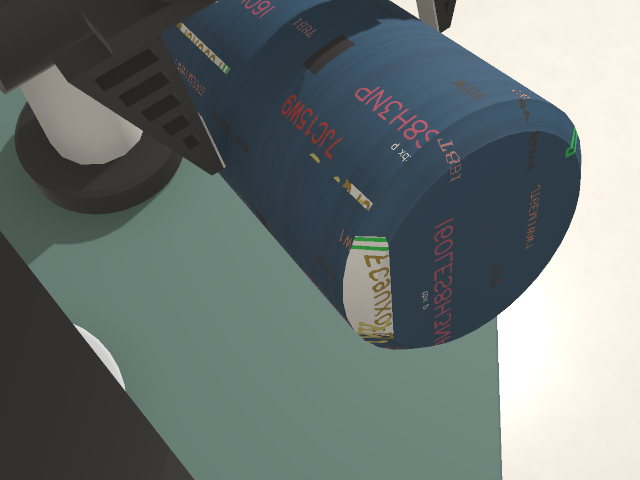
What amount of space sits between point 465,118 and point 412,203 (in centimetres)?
2.4

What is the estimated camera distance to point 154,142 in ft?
2.164

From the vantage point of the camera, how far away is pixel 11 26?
477 mm

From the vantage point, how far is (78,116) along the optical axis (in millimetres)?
592

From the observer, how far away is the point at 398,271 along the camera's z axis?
206 millimetres

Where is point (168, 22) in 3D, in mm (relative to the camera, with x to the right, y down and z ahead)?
(-39, -56, 206)

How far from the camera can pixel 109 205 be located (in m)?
0.654

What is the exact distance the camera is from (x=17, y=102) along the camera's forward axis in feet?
2.368

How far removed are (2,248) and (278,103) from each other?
8.8cm

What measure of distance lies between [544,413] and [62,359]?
4.628 ft

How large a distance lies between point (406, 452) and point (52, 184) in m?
0.346

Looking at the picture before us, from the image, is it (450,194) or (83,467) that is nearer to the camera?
(450,194)

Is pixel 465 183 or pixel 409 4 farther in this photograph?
pixel 409 4

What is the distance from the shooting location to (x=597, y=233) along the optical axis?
1.680 m

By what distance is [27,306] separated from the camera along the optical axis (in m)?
0.192

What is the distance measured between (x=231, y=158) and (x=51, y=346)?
7.8 cm

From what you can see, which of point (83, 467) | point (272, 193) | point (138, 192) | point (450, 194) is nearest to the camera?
point (450, 194)

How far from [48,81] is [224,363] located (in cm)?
24.1

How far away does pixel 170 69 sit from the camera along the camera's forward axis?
0.218 m

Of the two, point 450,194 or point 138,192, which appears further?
point 138,192

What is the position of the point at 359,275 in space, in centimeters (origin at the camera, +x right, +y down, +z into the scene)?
(1.0, 0.9, 20.4)

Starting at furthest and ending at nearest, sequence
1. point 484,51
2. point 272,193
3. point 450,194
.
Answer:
1. point 484,51
2. point 272,193
3. point 450,194

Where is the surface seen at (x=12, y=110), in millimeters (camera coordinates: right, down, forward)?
(-276, -116, 718)
